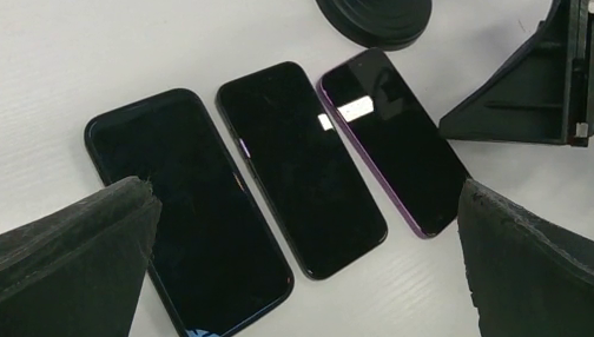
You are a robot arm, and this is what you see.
Input: Please estimate how far the spot at pixel (580, 80) lies from the spot at pixel (242, 164). In cm, please. Format: JSON
Output: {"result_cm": 22.2}
Input: What's the distance from my viewpoint to the spot at pixel (242, 164) in cm? Format: JSON
Output: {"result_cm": 34.4}
Input: Depth ordering question: the spot at pixel (490, 262) in front of the spot at pixel (530, 292) relative to the camera? Format: JSON
Output: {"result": false}
Input: depth from camera for the spot at pixel (475, 64)
In cm, please. Format: JSON
Output: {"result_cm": 45.8}
Input: Find the distance between the spot at pixel (318, 233) and the camera. In cm, please. Format: JSON
Output: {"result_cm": 34.4}
Input: Please determine how far apart the spot at pixel (530, 292) and the spot at pixel (490, 262) are. In cm, please. Format: JSON
Output: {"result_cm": 2.3}
Input: Work out how far the spot at pixel (132, 11) is from the camera's viewpoint. In cm, please. Format: JSON
Output: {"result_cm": 34.8}
